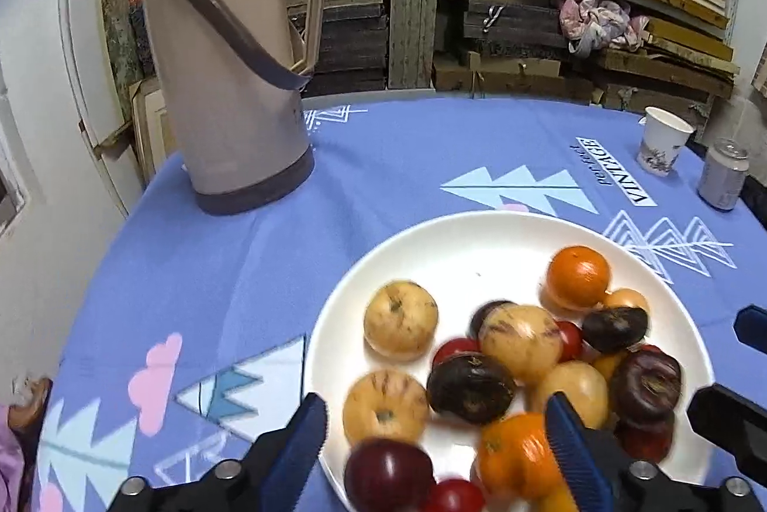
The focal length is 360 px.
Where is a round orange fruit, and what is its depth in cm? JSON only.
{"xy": [580, 273], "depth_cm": 22.4}
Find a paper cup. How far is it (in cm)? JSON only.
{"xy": [667, 133], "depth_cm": 36.5}
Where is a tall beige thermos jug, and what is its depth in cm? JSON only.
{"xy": [229, 54], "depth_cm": 22.0}
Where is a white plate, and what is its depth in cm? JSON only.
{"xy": [469, 260], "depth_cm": 27.6}
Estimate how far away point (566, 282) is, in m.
0.228
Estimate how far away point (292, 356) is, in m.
0.235
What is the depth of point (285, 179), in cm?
35.3
